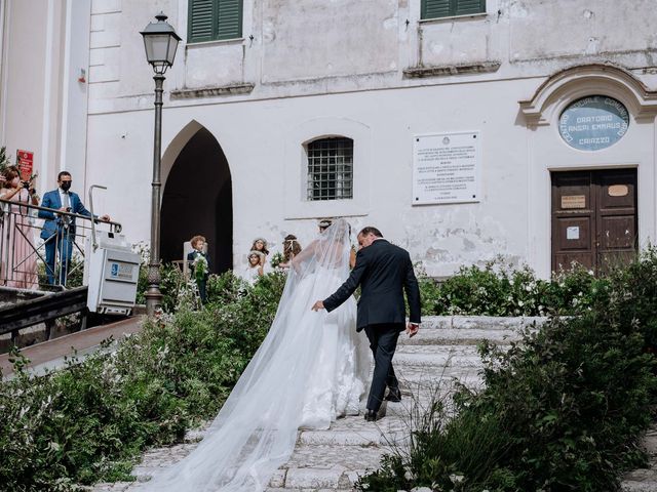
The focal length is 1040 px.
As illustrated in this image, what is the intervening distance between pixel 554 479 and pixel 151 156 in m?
14.0

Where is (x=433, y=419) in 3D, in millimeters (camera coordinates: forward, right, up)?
(7344, 745, -1231)

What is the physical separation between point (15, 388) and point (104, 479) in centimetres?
101

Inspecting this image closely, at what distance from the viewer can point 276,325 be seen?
9.95 metres

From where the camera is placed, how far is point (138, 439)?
8789mm

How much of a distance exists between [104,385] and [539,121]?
10.2 meters

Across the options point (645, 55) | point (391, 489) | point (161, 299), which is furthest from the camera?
point (645, 55)

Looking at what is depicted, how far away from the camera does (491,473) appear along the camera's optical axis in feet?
22.5

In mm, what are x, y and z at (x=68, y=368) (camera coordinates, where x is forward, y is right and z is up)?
(9156, -2296, -1082)

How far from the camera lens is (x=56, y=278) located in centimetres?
1470

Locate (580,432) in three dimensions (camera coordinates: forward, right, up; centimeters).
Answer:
(723, 175, -130)

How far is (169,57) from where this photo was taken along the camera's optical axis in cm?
1375

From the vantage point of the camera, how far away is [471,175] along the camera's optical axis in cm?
1727

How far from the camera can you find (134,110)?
64.8 ft

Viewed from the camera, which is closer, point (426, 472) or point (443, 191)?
point (426, 472)

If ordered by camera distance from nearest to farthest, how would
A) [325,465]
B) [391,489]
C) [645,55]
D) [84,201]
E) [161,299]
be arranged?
[391,489] → [325,465] → [161,299] → [645,55] → [84,201]

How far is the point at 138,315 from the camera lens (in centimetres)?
1523

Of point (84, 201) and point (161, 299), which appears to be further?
point (84, 201)

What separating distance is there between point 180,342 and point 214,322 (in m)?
0.64

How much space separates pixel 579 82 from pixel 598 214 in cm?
215

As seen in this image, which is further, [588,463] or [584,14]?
[584,14]

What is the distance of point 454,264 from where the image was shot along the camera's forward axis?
17.2 m

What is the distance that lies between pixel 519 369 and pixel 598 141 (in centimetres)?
962
